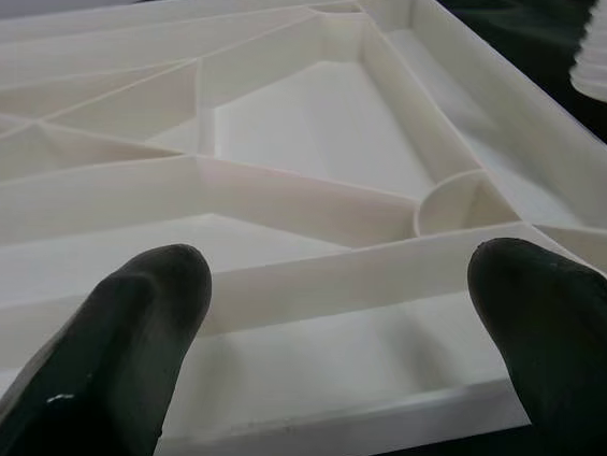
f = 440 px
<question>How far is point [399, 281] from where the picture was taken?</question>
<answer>~0.137 meters</answer>
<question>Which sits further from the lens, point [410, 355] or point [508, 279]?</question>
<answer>Point [410, 355]</answer>
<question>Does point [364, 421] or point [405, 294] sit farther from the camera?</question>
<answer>Point [405, 294]</answer>
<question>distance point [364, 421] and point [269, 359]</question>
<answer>~0.039 meters</answer>
